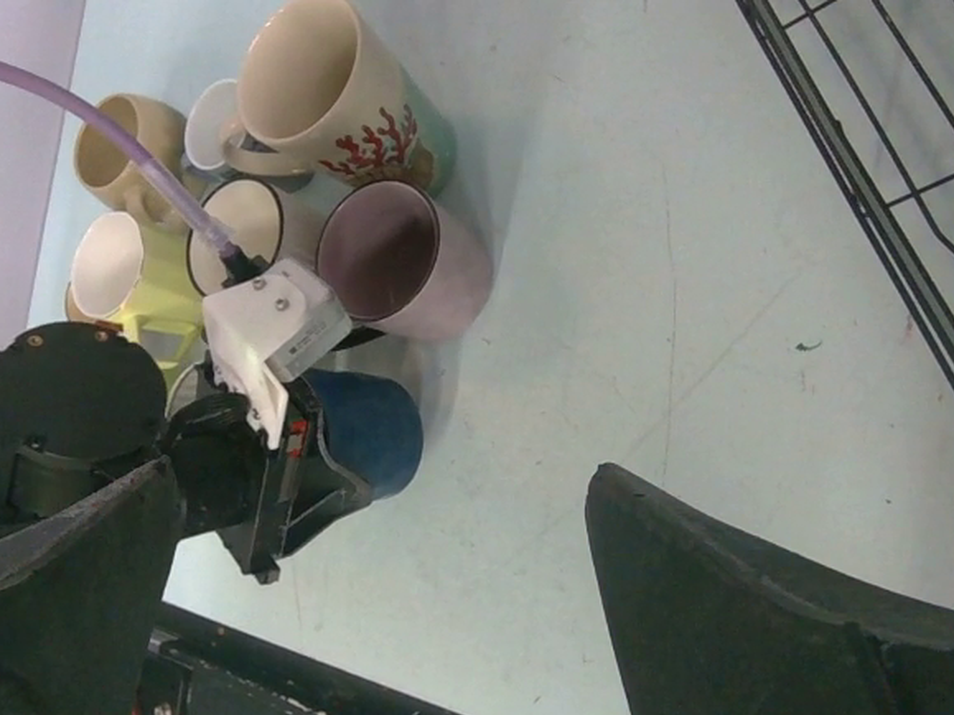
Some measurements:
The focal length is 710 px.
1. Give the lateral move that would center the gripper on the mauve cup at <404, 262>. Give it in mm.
Estimate: 13 mm to the right.
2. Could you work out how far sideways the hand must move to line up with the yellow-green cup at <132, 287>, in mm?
180 mm to the left to line up with the yellow-green cup at <132, 287>.
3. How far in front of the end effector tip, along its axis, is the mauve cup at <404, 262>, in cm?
29.7 cm in the pointing direction.
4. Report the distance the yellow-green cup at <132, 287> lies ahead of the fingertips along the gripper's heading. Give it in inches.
11.7 in more.
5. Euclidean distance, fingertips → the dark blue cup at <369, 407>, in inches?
The gap is 10.9 in.
